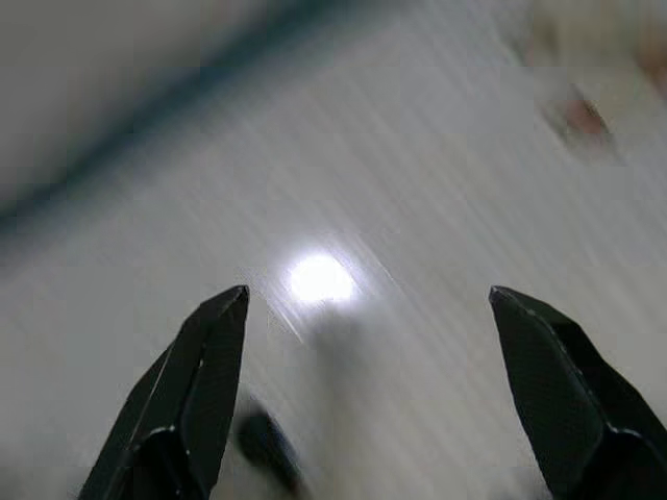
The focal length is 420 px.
**Need the camera-distance difference: the point at x=353, y=220 minus the point at x=225, y=330. (Unit: m)**
My estimate is 0.569 m.

**Camera distance of the point at x=548, y=375 in m?**
I'd estimate 0.084 m.

**Is the point at x=417, y=346 nearer the camera than the point at x=606, y=402 is? Reply YES or NO.**
NO

**Estimate depth: the point at x=191, y=459. (Unit: m)**
Its depth is about 0.070 m.

**what is distance between the point at x=417, y=346 and the point at x=353, y=220
(Unit: m)**
Around 0.213 m.

